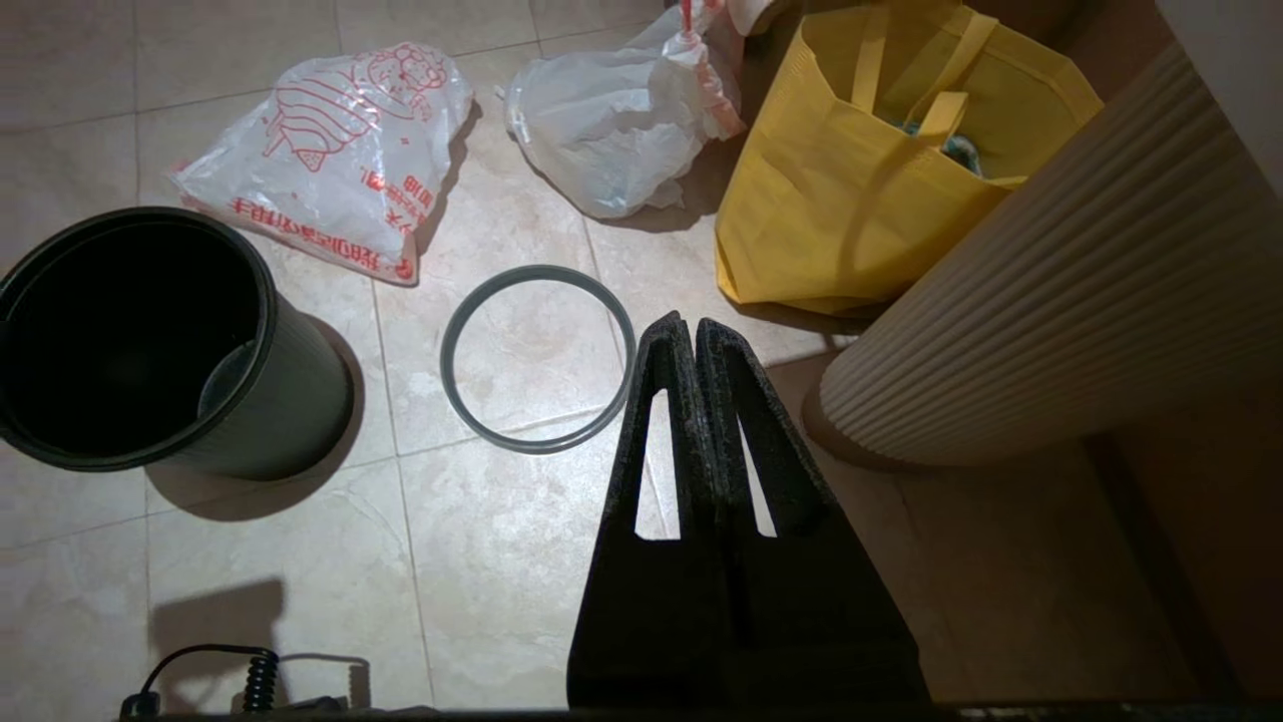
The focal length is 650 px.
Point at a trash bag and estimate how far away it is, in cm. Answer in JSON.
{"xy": [616, 113], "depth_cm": 77.0}
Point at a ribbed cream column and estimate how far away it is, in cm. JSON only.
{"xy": [1098, 309], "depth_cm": 37.6}
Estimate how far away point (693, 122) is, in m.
0.689
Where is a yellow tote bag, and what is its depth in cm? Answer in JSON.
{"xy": [853, 204], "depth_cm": 64.7}
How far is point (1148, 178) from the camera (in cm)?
31.3
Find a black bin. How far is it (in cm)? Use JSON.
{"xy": [166, 364], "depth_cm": 76.0}
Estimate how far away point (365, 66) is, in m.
0.812
